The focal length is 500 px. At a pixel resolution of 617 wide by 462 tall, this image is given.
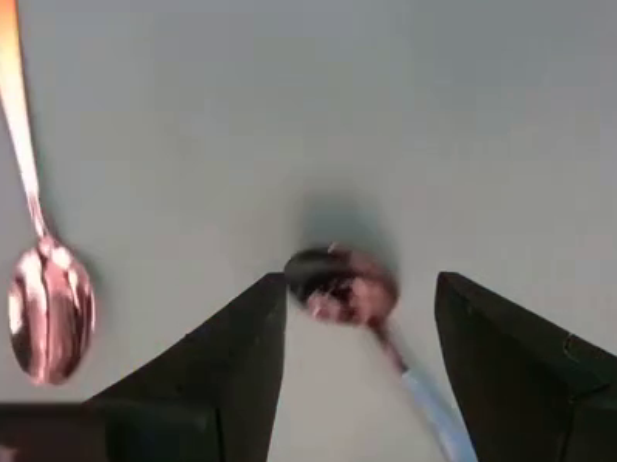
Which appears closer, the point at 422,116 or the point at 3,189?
the point at 422,116

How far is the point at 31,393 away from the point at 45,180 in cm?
11.8

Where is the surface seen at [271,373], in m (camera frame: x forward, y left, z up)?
(0.088, 0.006, -0.024)

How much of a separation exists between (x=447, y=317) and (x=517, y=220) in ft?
0.28

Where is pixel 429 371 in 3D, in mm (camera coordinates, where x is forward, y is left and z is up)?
(206, -49, -57)

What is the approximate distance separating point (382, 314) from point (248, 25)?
11.2 centimetres

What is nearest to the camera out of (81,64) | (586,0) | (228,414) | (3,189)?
(228,414)

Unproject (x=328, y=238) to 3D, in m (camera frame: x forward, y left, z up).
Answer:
(0.181, -0.007, -0.003)

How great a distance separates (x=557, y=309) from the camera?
184 mm

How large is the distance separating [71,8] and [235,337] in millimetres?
129

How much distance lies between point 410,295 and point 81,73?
0.450 feet

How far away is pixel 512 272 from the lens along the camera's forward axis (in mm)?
179

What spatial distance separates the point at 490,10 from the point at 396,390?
15.0 cm

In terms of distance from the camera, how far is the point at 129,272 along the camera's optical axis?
0.656ft

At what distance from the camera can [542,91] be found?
14.7 centimetres

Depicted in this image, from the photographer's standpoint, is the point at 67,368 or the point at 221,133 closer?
the point at 221,133

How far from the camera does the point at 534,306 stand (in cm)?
18.5

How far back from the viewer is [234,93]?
15.9cm

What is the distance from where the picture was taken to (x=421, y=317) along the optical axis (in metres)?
0.19

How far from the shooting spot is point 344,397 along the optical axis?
21.9cm

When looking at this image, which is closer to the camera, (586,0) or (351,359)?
(586,0)

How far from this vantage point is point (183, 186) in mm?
178

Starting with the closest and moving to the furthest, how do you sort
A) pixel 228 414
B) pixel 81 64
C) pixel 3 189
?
pixel 228 414 → pixel 81 64 → pixel 3 189
